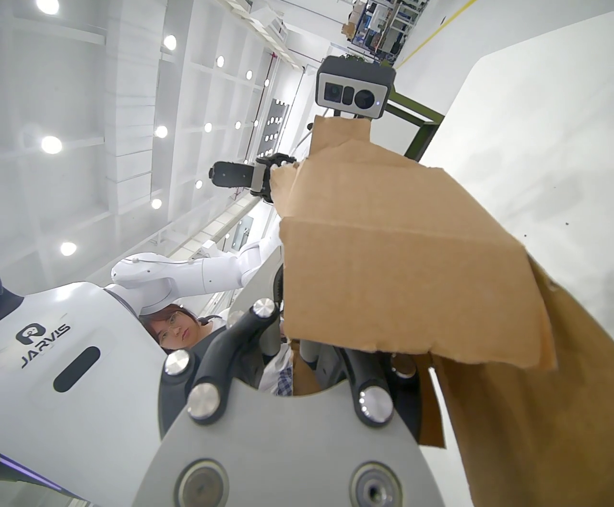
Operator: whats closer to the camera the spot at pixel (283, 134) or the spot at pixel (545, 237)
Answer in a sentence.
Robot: For the spot at pixel (283, 134) versus the spot at pixel (545, 237), closer to the camera is the spot at pixel (545, 237).
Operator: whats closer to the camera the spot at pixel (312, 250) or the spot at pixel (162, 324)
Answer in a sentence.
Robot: For the spot at pixel (312, 250) versus the spot at pixel (162, 324), closer to the camera is the spot at pixel (312, 250).
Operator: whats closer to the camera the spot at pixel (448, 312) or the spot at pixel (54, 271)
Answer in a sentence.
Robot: For the spot at pixel (448, 312) versus the spot at pixel (54, 271), closer to the camera is the spot at pixel (448, 312).
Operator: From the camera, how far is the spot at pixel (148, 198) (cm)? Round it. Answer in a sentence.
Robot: The camera is separated from the spot at pixel (148, 198) by 424 cm.
